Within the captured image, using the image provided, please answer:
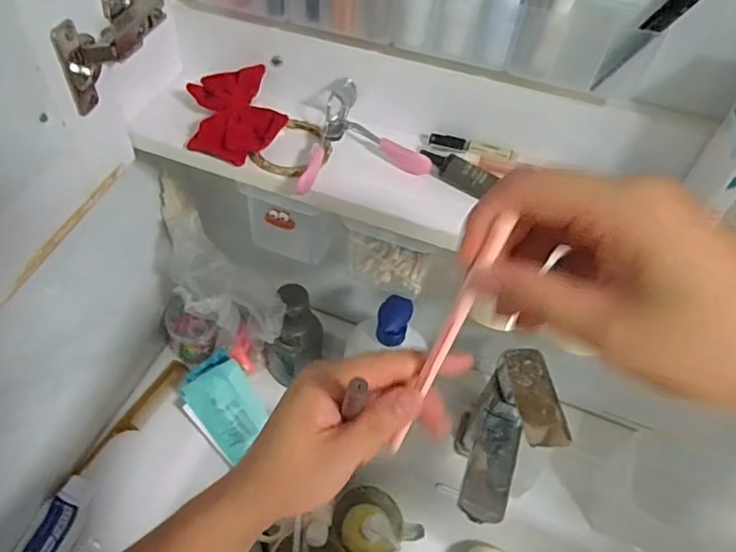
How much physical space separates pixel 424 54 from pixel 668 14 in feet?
0.469

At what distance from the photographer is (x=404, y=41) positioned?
15.62 inches

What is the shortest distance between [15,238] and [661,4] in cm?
42.1

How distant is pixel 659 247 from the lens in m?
0.187

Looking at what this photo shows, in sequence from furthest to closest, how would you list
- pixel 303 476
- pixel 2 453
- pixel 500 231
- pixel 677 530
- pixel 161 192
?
1. pixel 677 530
2. pixel 161 192
3. pixel 2 453
4. pixel 303 476
5. pixel 500 231

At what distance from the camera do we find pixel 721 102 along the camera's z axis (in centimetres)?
36.6

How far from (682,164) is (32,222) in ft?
1.426

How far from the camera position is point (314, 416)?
27.4 centimetres

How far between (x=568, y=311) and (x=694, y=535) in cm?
56.4

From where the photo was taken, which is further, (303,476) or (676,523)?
(676,523)

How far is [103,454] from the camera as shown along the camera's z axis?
0.611 metres

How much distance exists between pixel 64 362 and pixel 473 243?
46.0cm

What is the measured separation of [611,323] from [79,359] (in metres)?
0.518

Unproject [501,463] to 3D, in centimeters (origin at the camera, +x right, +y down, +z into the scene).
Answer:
(12.4, 18.2, 55.3)

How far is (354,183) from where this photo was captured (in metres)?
0.415

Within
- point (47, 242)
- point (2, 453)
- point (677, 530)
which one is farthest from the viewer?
point (677, 530)

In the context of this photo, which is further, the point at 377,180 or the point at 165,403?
the point at 165,403

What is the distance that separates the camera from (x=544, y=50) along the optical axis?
375 mm

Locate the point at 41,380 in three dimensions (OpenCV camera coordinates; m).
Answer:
(-0.311, 0.099, 0.490)

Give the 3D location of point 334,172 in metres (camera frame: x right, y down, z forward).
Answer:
(-0.028, -0.076, 0.417)

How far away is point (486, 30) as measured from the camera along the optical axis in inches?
14.68

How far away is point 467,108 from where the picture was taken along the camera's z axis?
1.457 feet

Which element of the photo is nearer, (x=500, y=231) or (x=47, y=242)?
(x=500, y=231)
